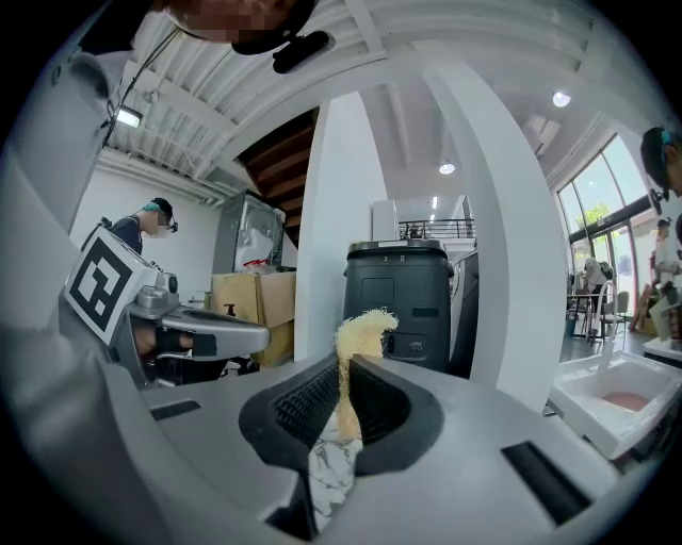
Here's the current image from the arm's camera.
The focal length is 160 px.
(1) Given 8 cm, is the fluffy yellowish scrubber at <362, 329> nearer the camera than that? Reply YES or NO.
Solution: NO
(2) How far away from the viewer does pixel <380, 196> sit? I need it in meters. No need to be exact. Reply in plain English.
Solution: The z-distance from the camera to pixel <380, 196> is 2.85 m.
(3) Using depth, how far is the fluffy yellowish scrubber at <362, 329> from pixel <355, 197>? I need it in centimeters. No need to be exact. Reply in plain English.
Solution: From the fluffy yellowish scrubber at <362, 329> to pixel <355, 197> it is 165 cm.
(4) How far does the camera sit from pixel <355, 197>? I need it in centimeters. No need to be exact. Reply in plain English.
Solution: The estimated depth of pixel <355, 197> from the camera is 153 cm.
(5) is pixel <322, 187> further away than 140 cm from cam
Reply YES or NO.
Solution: NO
